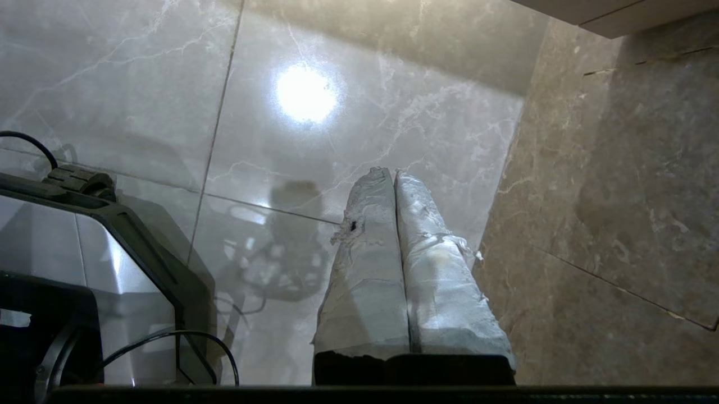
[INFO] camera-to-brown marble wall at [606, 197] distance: 492 mm
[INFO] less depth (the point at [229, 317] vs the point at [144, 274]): the point at [144, 274]
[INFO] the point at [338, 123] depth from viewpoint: 712 mm
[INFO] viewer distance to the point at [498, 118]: 760 mm
